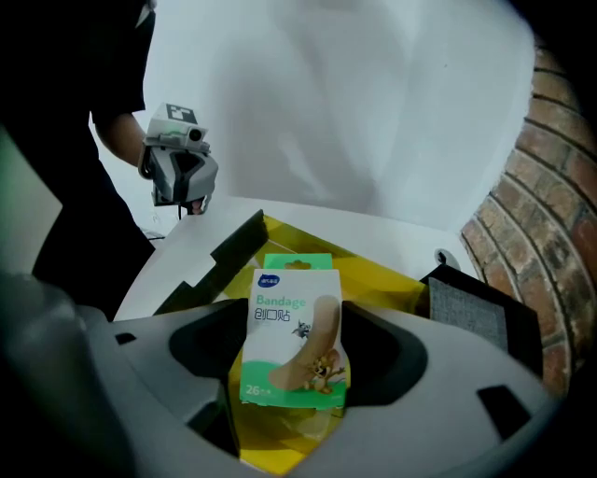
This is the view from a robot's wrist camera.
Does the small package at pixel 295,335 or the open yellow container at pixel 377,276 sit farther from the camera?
open yellow container
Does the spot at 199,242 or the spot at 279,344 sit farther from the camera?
spot at 199,242
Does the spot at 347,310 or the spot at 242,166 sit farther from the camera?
spot at 242,166
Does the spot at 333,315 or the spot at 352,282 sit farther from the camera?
spot at 352,282
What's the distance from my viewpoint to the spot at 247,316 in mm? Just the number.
88
